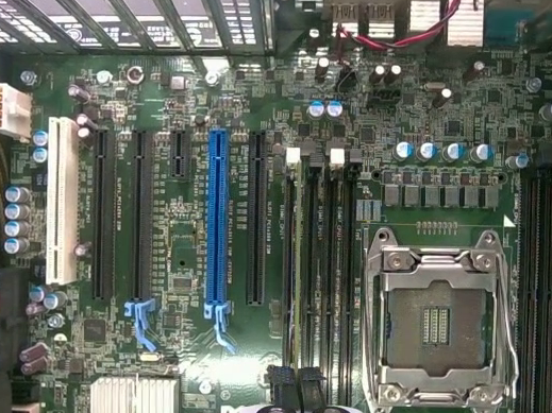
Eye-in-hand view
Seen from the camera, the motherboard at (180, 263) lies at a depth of 0.225m.
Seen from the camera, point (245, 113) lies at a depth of 0.228m.
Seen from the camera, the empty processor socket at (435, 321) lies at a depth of 0.219m.
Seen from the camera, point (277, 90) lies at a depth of 0.228m.
